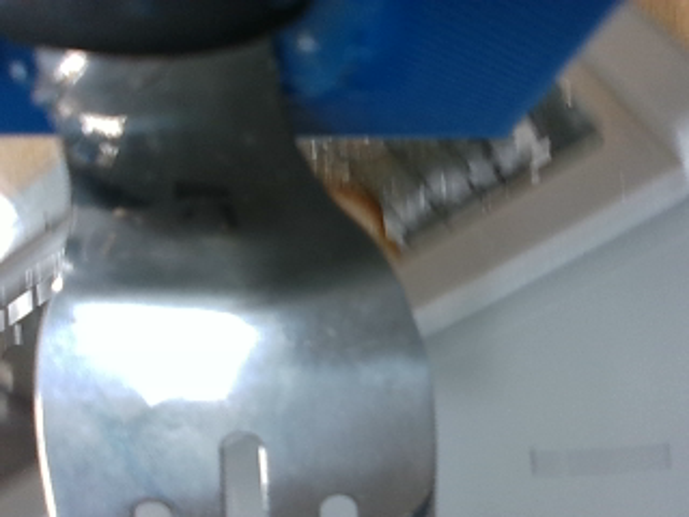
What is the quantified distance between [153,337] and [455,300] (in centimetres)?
10.0

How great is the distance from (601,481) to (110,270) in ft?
0.604

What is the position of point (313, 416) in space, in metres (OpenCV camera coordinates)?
(-0.005, 0.019, 0.078)

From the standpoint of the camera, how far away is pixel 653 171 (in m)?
0.150

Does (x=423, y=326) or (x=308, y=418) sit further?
(x=423, y=326)

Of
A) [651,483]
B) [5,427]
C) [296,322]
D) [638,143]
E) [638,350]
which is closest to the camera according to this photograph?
[296,322]

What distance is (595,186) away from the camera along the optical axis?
0.510 ft

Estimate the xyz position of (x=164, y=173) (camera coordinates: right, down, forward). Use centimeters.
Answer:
(-2.2, -0.9, 7.5)

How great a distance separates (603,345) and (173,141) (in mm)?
136

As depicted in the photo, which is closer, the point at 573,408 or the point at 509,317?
the point at 509,317

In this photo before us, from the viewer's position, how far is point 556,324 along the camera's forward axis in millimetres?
167

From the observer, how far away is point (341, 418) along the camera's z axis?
7.8 cm

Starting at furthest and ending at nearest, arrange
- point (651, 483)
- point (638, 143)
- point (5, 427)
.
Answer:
point (5, 427)
point (651, 483)
point (638, 143)

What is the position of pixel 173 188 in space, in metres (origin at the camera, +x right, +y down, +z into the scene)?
(-0.021, -0.008, 0.076)

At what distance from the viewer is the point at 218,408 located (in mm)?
76

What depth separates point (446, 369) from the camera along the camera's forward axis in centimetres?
17.3

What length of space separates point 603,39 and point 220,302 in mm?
137

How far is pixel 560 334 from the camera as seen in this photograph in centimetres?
17.0

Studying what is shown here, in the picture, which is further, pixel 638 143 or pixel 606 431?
pixel 606 431

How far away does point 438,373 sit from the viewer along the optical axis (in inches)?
6.85

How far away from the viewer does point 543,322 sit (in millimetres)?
167

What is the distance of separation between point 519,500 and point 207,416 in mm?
162

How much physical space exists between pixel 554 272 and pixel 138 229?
11.1 cm
